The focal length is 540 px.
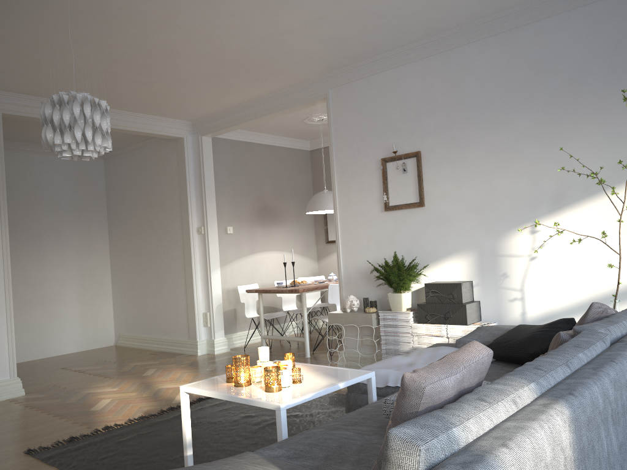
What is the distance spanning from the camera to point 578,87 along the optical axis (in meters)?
3.72

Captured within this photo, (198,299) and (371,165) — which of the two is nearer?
(371,165)

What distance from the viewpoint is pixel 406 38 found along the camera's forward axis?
4346 mm

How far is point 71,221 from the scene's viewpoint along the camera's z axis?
7430 millimetres

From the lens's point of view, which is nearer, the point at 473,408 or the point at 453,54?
the point at 473,408

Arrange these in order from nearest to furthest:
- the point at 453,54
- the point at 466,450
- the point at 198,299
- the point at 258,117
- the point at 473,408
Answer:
1. the point at 466,450
2. the point at 473,408
3. the point at 453,54
4. the point at 258,117
5. the point at 198,299

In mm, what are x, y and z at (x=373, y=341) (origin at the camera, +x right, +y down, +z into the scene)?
(539, 887, 4903)

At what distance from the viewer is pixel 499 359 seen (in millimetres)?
3048

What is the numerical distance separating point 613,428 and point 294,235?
6329mm

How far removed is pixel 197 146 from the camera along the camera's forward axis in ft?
21.6

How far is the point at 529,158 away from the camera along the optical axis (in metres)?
3.96

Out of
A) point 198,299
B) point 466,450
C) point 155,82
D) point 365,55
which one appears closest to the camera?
point 466,450

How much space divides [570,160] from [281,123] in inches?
153

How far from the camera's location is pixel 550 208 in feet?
12.7

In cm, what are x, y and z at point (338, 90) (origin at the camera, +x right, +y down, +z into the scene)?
(23, -145, 511)

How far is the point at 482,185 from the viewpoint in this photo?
166 inches

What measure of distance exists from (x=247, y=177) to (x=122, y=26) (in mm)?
3540

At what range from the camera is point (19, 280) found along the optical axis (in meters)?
6.89

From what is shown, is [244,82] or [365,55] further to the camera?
[244,82]

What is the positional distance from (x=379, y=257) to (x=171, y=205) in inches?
121

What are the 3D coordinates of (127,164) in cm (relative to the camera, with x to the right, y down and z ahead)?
(-255, -107, 742)

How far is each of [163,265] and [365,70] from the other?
3.64 m

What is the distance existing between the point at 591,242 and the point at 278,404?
2.60 m
